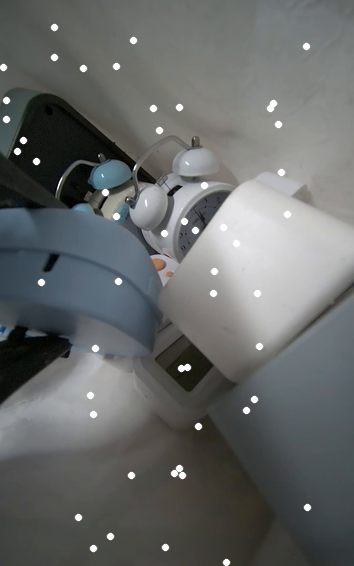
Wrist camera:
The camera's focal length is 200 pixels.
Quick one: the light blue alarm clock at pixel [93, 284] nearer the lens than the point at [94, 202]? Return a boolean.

true

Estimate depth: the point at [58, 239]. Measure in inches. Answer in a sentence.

The point at [58, 239] sits about 2.6 inches away.

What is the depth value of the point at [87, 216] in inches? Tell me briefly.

Estimated at 2.9 inches.

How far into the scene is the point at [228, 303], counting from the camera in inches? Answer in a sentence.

The point at [228, 303] sits about 2.5 inches away.

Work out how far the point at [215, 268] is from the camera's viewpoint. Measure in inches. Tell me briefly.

Depth: 2.7 inches.

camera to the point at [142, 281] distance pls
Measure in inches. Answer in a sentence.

It's 3.1 inches away.

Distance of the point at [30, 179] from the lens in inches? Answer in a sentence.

That's 2.7 inches.

